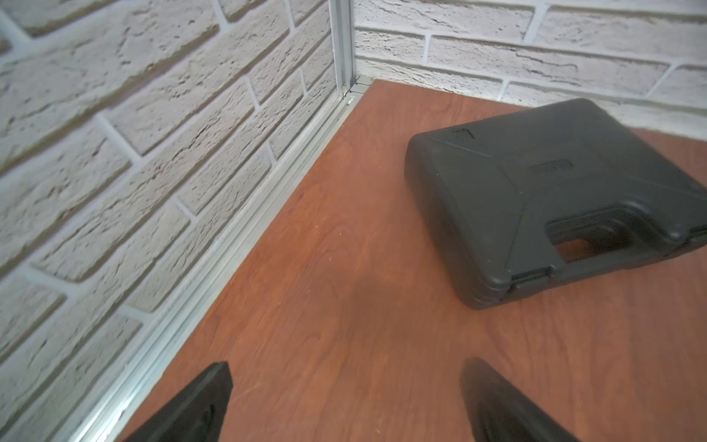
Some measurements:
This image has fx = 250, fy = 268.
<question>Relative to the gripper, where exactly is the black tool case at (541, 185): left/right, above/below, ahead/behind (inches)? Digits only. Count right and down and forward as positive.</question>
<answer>+7.5, -0.4, +6.7</answer>
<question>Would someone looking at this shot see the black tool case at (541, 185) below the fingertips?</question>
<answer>no</answer>
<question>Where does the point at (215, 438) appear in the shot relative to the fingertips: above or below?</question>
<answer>below</answer>
